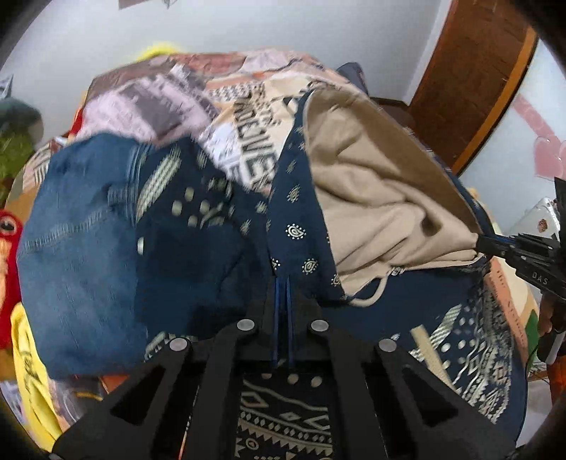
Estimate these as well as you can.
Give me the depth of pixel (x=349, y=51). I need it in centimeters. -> Depth: 109.3 cm.
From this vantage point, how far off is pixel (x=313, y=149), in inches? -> About 7.9 in from the camera.
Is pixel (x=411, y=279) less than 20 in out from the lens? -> yes
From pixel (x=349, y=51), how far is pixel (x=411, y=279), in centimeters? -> Roughly 160.2 cm.
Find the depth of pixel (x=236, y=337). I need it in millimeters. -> It's 68 mm away.
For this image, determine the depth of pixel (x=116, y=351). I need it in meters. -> That's 0.107 m.
